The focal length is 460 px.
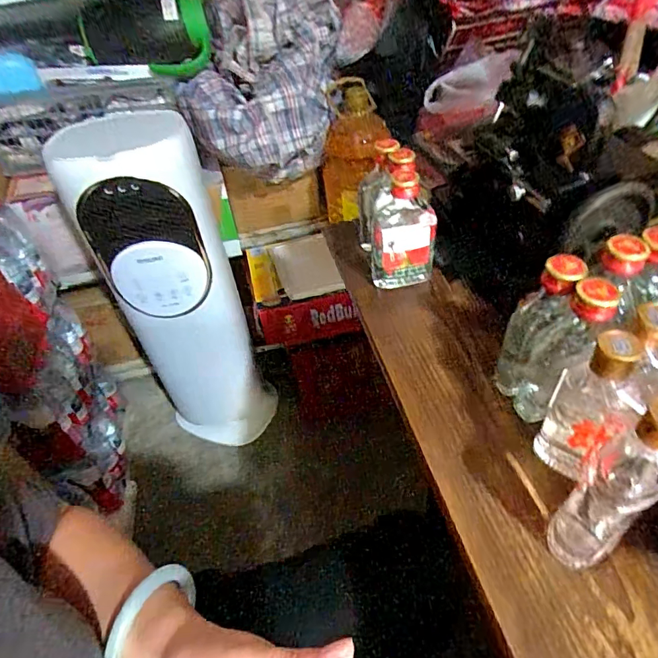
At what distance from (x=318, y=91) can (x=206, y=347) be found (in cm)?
63.7

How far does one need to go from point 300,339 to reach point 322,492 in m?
0.424

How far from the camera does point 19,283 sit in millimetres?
933

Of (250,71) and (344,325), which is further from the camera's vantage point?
(344,325)

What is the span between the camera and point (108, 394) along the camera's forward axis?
4.329 feet

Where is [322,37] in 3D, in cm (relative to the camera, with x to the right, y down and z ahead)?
(-1.3, -59.8, 93.7)

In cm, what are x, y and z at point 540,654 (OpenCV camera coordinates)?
(13.0, 19.9, 28.0)

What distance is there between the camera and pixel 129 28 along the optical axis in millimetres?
952

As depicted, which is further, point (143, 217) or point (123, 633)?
point (143, 217)

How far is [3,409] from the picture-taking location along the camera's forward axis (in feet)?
2.600

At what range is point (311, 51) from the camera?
899 mm

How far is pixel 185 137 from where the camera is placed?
869 millimetres

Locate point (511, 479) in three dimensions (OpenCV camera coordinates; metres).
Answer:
(0.143, 0.118, 0.358)

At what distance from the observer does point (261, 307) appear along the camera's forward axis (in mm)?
1056

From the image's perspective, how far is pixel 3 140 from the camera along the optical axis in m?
0.963

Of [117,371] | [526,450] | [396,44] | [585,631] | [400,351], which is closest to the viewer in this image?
[585,631]

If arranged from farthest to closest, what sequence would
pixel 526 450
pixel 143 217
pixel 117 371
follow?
pixel 117 371
pixel 143 217
pixel 526 450

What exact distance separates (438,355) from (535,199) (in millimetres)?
174

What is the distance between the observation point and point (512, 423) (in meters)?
0.391

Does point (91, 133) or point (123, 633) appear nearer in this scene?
point (123, 633)

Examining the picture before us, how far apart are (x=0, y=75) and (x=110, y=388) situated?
2.616 feet

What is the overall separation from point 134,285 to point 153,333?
0.555 feet

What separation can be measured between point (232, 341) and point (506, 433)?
2.701 feet
